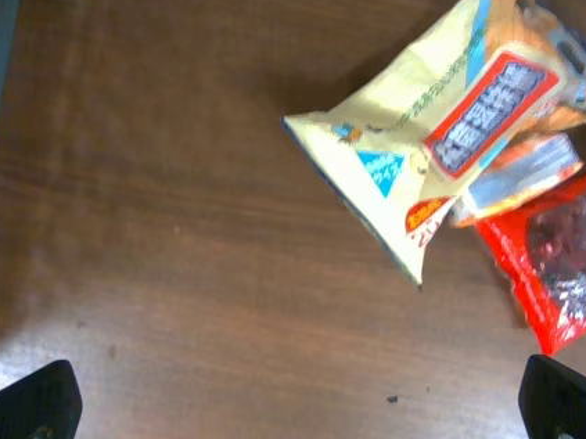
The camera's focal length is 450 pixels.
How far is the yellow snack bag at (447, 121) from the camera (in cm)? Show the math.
True size ≈ 18.2 cm
Edge pixels: (347, 204), (563, 26)
Apparent size = sqrt((563 - 347)^2 + (204 - 26)^2) = 280 px
Depth = focal length * true size / apparent size = 450 * 18.2 / 280 = 29.2 cm
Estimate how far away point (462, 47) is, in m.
0.30
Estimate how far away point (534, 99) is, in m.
0.27
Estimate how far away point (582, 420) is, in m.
0.07
